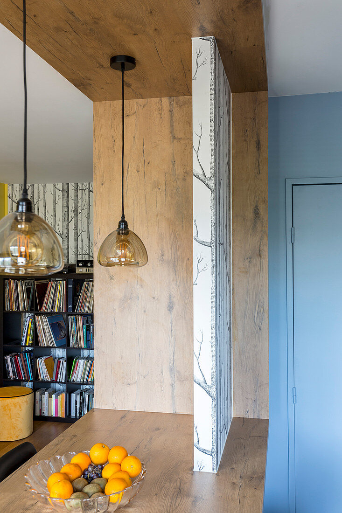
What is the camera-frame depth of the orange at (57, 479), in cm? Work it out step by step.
Edges: (47, 488), (67, 475)
True size parallel to the image plane ≈ 6.8 cm
Size in the image = √((67 - 47)² + (488 - 475)²) = 24 px
Focal length ≈ 440 px
Depth = focal length · true size / size in the image = 440 · 6.8 / 24 = 124.7 cm
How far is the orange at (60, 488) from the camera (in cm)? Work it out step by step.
Edges: (50, 489), (73, 489)
True size parallel to the image plane ≈ 6.2 cm
Size in the image = 73 - 50 = 23 px
Depth = focal length · true size / size in the image = 440 · 6.2 / 23 = 118.6 cm
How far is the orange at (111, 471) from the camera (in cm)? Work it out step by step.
Edges: (102, 476), (119, 464)
True size parallel to the image plane ≈ 6.3 cm
Size in the image = √((119 - 102)² + (476 - 464)²) = 21 px
Depth = focal length · true size / size in the image = 440 · 6.3 / 21 = 132.0 cm
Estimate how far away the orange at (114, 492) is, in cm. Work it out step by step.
Edges: (121, 478), (110, 502)
True size parallel to the image plane ≈ 7.3 cm
Size in the image = √((121 - 110)² + (502 - 478)²) = 26 px
Depth = focal length · true size / size in the image = 440 · 7.3 / 26 = 123.5 cm
